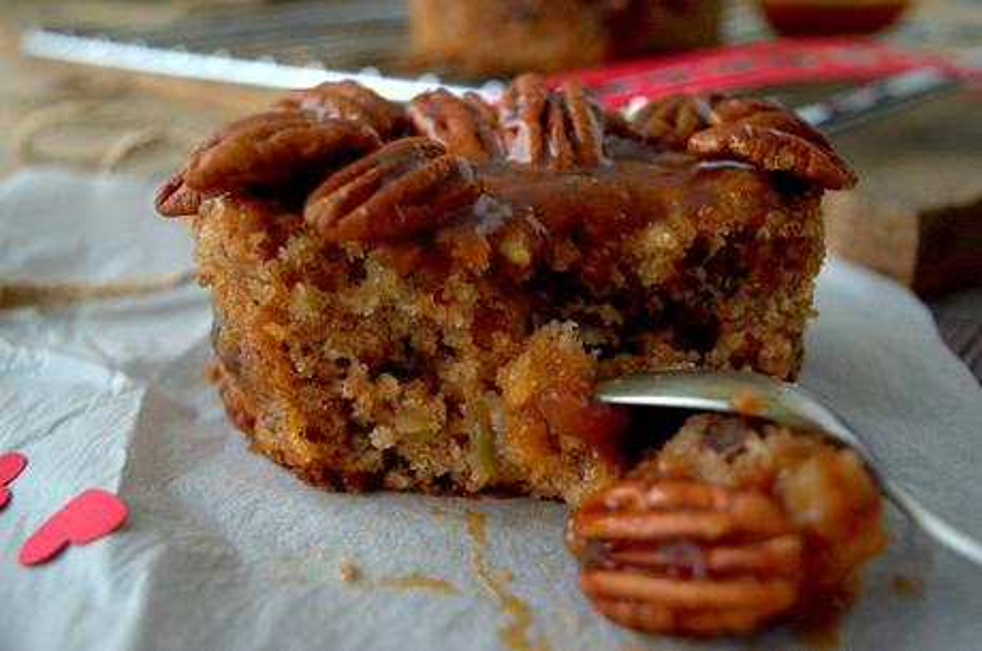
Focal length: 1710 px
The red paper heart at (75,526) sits 20.5 cm from the camera.
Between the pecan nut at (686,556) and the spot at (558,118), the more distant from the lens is the spot at (558,118).
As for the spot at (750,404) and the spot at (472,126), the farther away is the spot at (472,126).
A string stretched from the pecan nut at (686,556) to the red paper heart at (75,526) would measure 7.3 cm.
